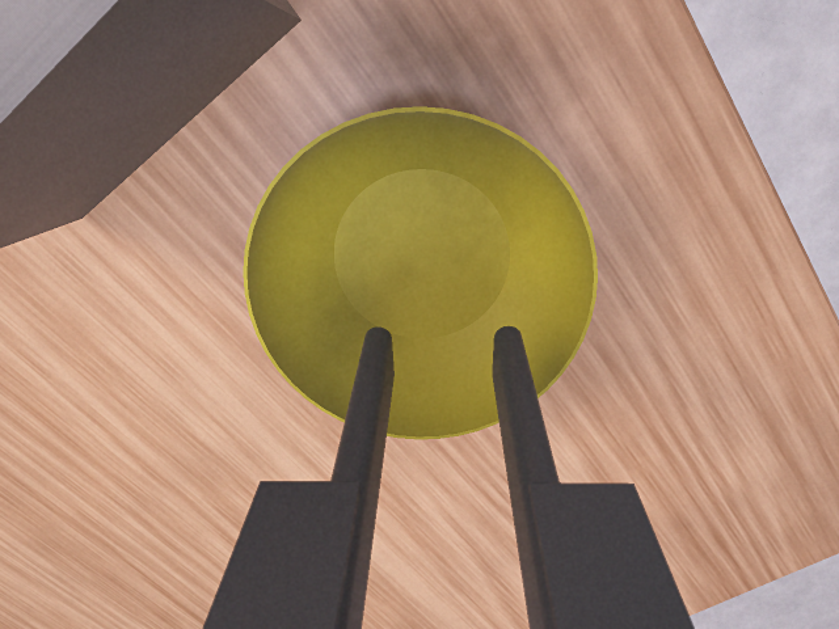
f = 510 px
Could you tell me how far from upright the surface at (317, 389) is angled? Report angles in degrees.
9 deg.
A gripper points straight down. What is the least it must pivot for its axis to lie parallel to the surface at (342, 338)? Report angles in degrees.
40 deg.
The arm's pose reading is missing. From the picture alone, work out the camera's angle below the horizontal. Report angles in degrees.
66 deg.
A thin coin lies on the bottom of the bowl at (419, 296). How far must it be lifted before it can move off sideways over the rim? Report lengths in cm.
4.0 cm.
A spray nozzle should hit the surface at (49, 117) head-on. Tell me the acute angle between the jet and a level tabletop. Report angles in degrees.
0 deg.
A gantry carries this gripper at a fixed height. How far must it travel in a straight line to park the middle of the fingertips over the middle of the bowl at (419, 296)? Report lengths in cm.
0.8 cm.
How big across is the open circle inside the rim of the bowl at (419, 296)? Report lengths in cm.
11.3 cm.
